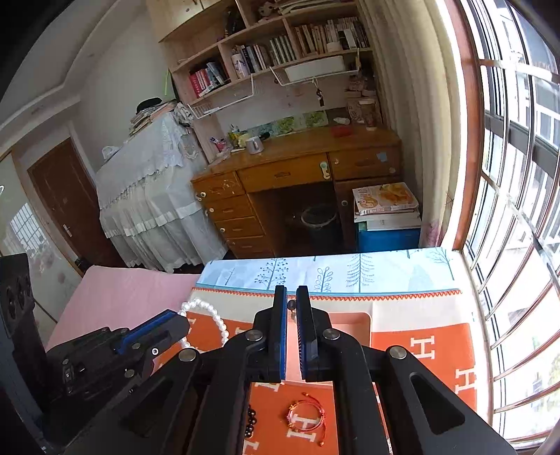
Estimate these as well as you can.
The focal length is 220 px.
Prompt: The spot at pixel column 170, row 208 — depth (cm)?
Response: 126.6

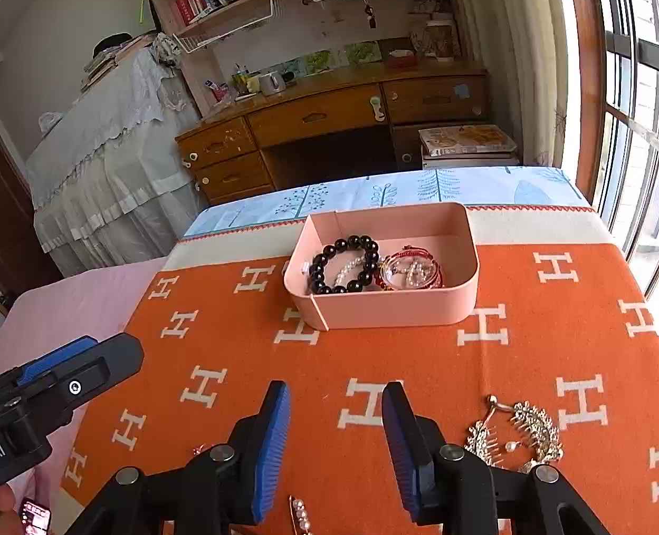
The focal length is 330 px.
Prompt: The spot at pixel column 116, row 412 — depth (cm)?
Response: 29.9

